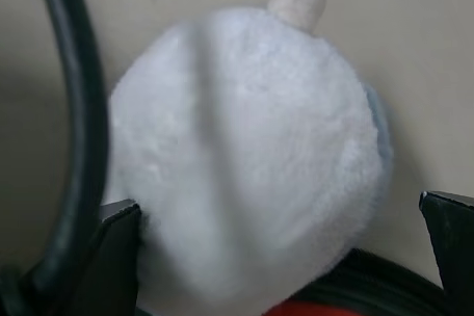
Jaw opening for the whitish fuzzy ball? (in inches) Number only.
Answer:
2.5
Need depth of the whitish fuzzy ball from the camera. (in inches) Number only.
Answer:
3.4
